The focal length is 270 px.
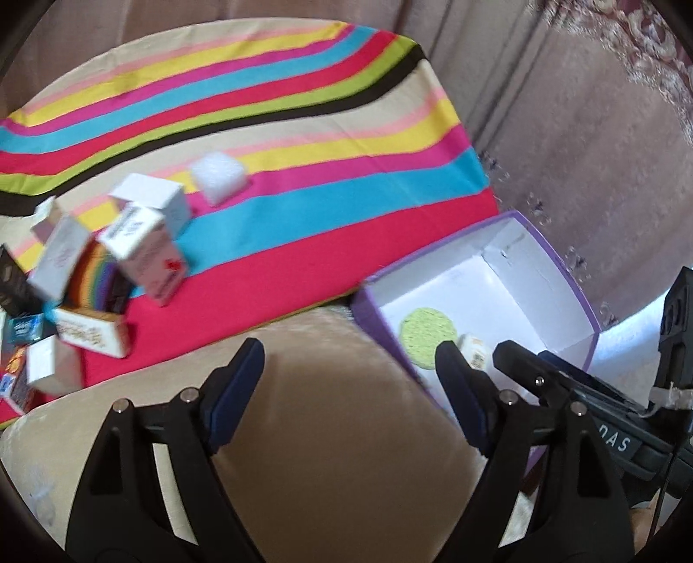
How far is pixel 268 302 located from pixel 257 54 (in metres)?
0.53

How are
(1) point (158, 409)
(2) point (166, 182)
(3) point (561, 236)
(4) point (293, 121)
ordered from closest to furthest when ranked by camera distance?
(1) point (158, 409), (2) point (166, 182), (4) point (293, 121), (3) point (561, 236)

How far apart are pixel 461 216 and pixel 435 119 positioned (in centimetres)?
15.6

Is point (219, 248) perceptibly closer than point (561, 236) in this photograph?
Yes

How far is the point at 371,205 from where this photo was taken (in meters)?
0.28

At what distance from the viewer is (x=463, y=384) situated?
8.1 centimetres

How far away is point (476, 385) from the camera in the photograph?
0.08 metres

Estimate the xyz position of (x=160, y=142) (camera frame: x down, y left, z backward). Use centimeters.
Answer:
(-19.6, 28.2, -28.9)

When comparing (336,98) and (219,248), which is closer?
(219,248)

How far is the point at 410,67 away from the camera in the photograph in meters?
0.33

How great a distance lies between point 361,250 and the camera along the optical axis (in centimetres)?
25.4

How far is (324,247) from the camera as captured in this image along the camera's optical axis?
0.24 m

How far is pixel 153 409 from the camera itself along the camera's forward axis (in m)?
0.06

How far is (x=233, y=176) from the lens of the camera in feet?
0.77

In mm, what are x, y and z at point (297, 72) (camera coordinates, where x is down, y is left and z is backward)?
(-387, 100, -403)

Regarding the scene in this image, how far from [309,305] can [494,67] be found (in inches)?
36.61

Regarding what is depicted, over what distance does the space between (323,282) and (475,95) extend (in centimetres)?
88.3

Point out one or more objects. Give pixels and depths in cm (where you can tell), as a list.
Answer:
- beige sofa cushion (338, 433)
- striped cloth (303, 130): 34.3 cm
- white foam cube (220, 179): 22.8 cm
